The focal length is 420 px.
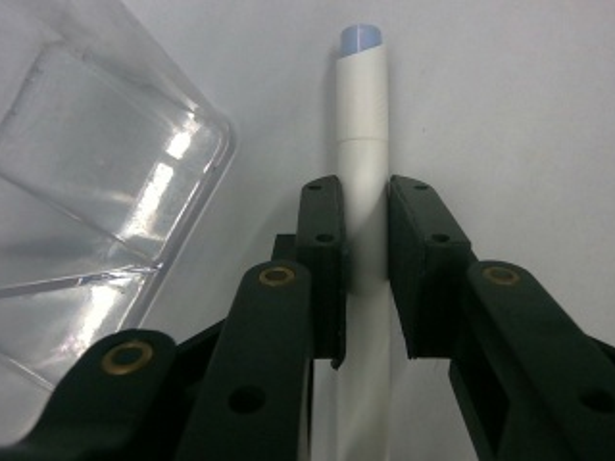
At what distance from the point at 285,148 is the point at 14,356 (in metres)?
0.094

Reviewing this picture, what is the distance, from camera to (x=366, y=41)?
0.093 meters

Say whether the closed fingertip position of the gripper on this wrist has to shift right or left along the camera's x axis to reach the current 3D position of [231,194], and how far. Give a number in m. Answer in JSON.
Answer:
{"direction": "left", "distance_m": 0.038}

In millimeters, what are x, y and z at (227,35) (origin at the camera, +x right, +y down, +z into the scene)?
(-22, -54, 117)

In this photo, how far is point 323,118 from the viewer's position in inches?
4.48

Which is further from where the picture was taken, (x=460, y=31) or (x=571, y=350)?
(x=460, y=31)

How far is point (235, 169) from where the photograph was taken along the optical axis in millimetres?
116

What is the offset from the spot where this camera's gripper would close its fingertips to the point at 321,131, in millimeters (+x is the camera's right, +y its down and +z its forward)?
(-13, -29, 3)

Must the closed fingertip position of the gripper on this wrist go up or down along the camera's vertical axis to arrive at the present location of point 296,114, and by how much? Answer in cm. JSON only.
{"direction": "up", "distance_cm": 3.4}

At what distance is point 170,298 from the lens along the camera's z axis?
0.116 metres

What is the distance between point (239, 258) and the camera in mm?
115

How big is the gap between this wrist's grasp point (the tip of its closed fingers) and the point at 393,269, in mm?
21

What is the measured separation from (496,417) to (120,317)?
0.321ft

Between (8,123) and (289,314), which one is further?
(8,123)

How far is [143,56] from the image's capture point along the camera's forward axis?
119 millimetres

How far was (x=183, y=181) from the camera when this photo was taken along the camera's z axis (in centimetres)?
11.7

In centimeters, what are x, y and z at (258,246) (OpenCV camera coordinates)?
(-1.3, 0.4, 11.5)

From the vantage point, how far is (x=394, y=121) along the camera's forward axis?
0.112 metres

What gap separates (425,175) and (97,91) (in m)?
0.094

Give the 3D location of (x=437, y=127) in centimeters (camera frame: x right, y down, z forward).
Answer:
(3.5, -2.8, 11.1)

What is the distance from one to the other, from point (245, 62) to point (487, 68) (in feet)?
0.218

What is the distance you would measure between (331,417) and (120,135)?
9.4cm

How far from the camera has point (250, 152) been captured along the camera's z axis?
115 millimetres

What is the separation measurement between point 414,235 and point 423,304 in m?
0.013
